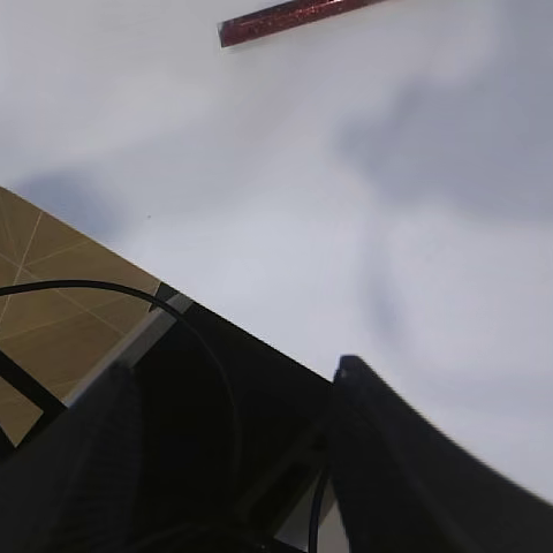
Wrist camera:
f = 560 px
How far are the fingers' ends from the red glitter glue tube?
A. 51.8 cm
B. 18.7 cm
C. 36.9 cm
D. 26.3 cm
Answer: D. 26.3 cm
